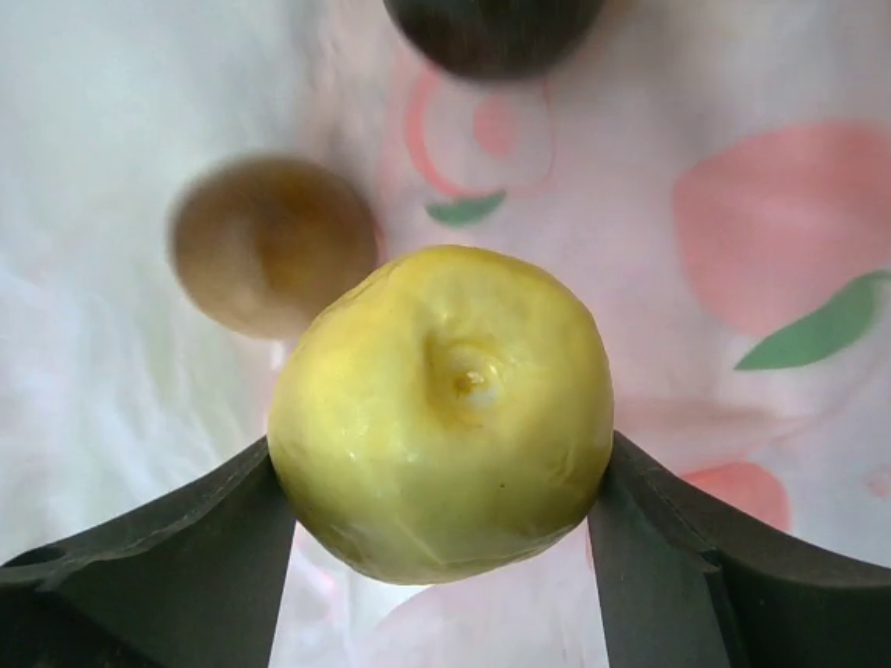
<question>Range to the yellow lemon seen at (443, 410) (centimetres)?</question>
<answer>The yellow lemon seen at (443, 410) appears at a camera distance of 10.1 centimetres.</answer>
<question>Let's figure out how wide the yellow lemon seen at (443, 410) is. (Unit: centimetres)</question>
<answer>To grasp the yellow lemon seen at (443, 410), the gripper must open about 6.5 centimetres.</answer>
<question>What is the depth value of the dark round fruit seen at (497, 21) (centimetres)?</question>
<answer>The range from the camera to the dark round fruit seen at (497, 21) is 16.0 centimetres.</answer>
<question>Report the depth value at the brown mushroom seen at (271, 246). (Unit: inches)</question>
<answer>The brown mushroom seen at (271, 246) is at a depth of 8.2 inches.</answer>
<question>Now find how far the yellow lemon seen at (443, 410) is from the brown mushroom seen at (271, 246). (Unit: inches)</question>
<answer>The brown mushroom seen at (271, 246) and the yellow lemon seen at (443, 410) are 5.3 inches apart.</answer>
